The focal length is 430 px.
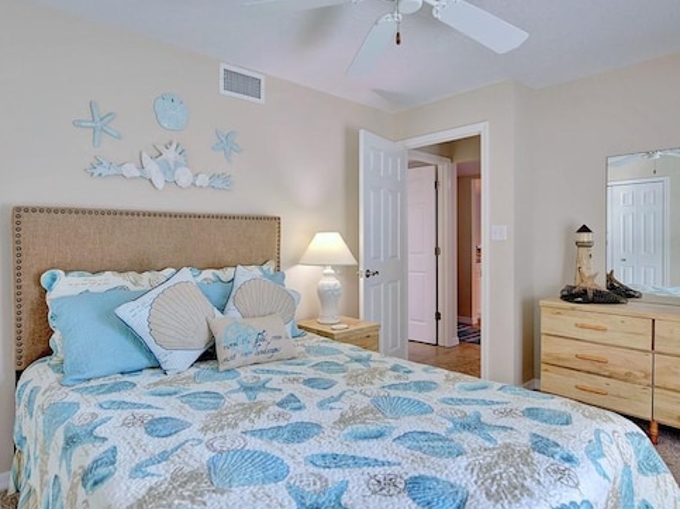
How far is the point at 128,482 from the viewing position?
1.01 m

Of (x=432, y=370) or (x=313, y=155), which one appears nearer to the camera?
(x=432, y=370)

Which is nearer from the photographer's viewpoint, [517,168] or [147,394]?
[147,394]

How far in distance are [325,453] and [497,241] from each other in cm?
269

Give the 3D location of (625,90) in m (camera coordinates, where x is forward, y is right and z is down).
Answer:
(3.18, 2.00, -1.16)

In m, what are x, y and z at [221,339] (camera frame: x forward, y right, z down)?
(1.97, -0.55, 0.39)

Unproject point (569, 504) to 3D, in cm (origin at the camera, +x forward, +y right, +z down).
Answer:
(104, 52, 57)

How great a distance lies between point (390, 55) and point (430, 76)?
0.51 metres

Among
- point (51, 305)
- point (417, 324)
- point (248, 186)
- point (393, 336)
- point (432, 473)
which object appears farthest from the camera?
point (417, 324)

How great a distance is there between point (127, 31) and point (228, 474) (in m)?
2.46

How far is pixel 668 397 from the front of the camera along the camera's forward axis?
2681mm

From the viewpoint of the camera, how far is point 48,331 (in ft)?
6.82

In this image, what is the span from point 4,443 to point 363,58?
2.61 m

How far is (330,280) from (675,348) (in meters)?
2.07

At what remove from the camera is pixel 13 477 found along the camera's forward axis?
1922 millimetres

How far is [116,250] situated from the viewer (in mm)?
2307

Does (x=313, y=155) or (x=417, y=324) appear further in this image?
(x=417, y=324)

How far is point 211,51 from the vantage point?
8.80 ft

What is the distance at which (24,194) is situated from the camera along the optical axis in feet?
6.75

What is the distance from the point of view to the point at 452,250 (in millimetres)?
5032

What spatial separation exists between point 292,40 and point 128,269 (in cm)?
165

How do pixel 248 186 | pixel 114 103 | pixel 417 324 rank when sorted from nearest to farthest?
pixel 114 103 < pixel 248 186 < pixel 417 324

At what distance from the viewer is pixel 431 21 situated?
7.87ft
